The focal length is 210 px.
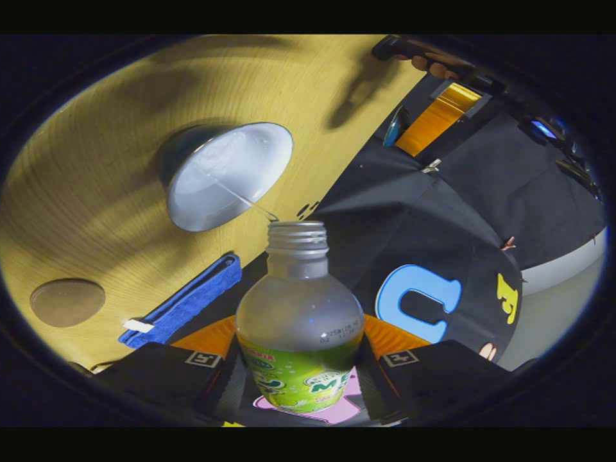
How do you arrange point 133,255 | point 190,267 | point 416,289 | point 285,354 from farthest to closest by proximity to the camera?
1. point 416,289
2. point 190,267
3. point 133,255
4. point 285,354

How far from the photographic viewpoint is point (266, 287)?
0.281 ft

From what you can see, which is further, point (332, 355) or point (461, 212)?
point (461, 212)

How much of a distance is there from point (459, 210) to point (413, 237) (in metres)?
0.23

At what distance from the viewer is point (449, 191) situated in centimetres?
59.7

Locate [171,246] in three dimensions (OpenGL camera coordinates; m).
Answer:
(-0.131, -0.016, -0.163)

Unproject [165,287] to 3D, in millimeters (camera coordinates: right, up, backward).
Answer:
(-178, -79, -201)

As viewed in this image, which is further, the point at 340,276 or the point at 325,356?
the point at 340,276

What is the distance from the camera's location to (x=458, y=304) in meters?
0.49

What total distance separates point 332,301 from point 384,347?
1.55 inches

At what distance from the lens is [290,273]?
0.279 feet

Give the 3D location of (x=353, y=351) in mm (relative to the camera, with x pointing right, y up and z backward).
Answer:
(23, -67, -83)

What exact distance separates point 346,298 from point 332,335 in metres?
0.02

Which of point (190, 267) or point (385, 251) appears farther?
point (385, 251)

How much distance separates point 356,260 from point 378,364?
1.837 feet

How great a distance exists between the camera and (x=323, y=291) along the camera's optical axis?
0.08 m

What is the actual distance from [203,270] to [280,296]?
23.9 centimetres

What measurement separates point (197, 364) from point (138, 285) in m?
0.16

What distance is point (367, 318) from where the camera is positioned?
10.9 centimetres

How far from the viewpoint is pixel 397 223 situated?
611mm

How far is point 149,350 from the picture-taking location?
0.176 ft

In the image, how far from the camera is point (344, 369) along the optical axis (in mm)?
81

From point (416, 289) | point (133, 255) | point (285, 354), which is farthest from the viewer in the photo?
point (416, 289)
